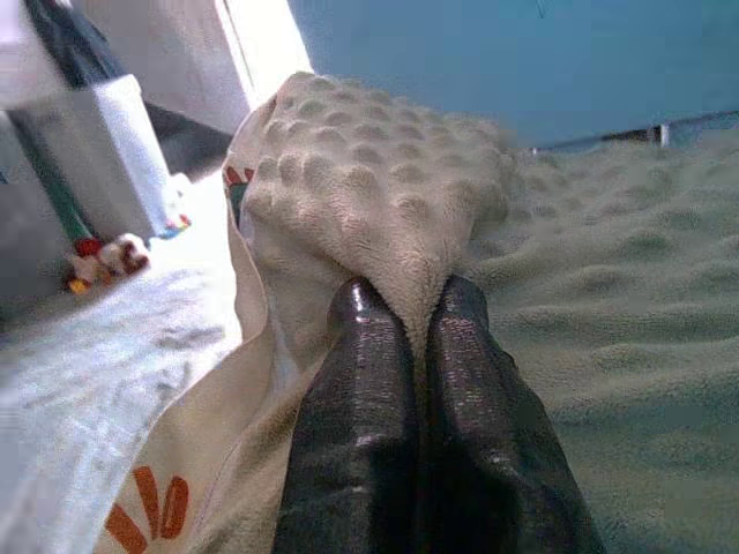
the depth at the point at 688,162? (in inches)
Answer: 6.4 in.
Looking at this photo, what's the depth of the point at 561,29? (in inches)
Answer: 12.1 in.
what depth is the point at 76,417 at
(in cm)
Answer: 93.9 cm.
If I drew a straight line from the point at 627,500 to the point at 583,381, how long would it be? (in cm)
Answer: 2.1 cm.
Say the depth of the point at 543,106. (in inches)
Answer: 12.9 in.
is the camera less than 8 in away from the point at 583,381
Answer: Yep.
